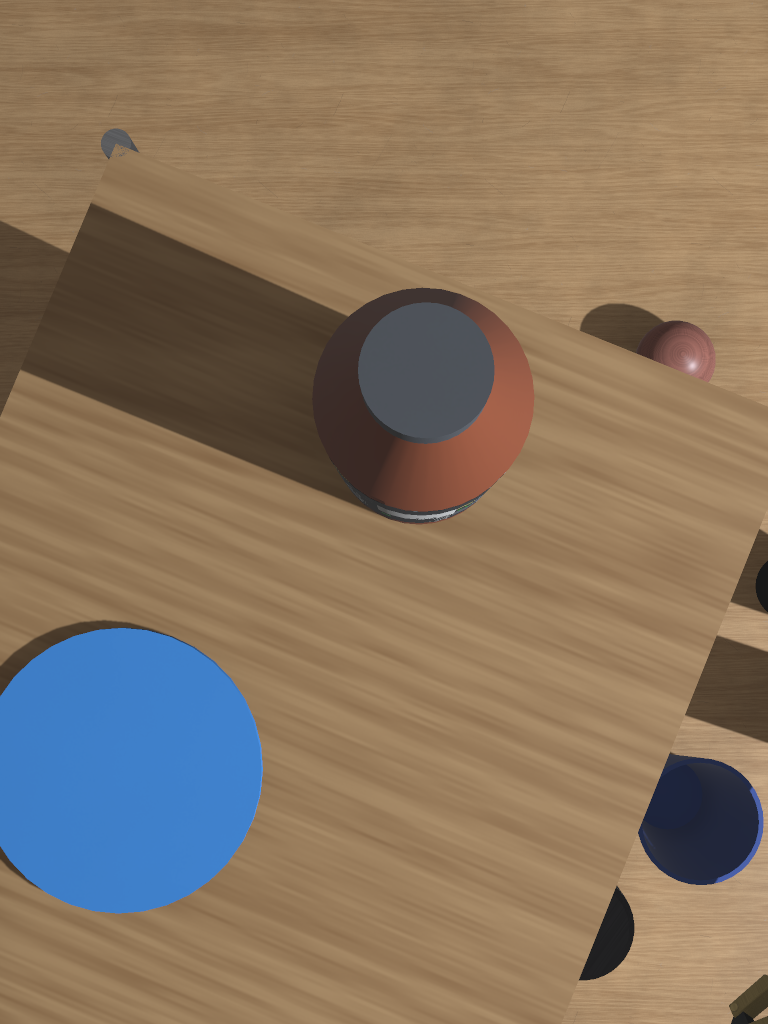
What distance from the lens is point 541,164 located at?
1014 millimetres

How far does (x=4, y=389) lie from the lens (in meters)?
1.01

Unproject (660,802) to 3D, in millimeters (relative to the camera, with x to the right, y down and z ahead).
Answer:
(196, 206, 988)

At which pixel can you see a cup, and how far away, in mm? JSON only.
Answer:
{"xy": [701, 821], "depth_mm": 971}

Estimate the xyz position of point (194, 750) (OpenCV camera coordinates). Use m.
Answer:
(-0.062, 0.078, 0.454)

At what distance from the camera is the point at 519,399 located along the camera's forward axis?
0.34m

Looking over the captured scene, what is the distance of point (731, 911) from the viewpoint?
3.239ft

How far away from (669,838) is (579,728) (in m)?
0.55

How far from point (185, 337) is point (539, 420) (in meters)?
0.12

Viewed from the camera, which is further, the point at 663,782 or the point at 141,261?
the point at 663,782

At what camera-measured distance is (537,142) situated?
1014 millimetres

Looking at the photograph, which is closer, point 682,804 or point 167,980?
point 167,980

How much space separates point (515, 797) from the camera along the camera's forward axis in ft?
1.50

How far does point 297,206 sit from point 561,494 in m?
0.61

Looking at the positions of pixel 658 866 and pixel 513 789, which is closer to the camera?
pixel 513 789

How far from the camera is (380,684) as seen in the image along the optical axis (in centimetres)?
45.8

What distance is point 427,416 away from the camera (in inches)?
11.99

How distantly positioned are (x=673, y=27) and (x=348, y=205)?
271mm
